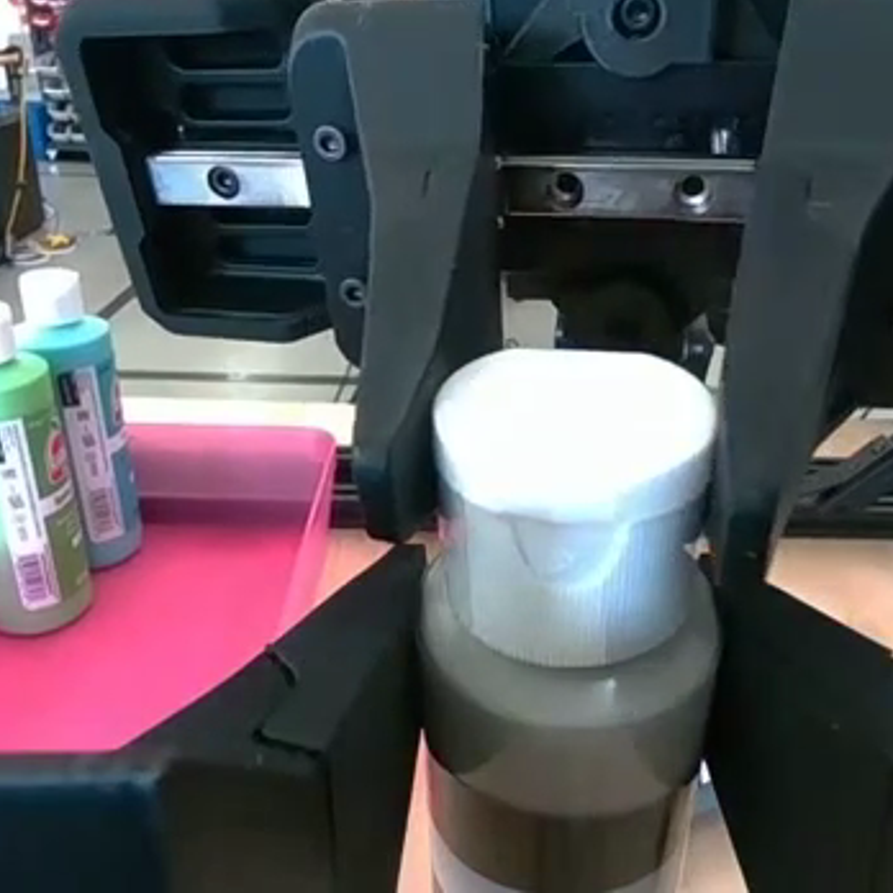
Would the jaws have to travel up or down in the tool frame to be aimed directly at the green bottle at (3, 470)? Down.
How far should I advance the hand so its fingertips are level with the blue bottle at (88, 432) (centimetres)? 30.6 centimeters.
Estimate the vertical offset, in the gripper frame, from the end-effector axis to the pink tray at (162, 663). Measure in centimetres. Down 18.5 centimeters.
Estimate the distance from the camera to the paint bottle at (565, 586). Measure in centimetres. 7.1 centimeters.
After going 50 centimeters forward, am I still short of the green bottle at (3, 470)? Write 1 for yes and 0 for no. 0
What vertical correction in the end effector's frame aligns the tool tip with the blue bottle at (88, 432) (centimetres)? Down 8.8 centimeters.
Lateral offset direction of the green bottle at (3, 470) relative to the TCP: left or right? Left.
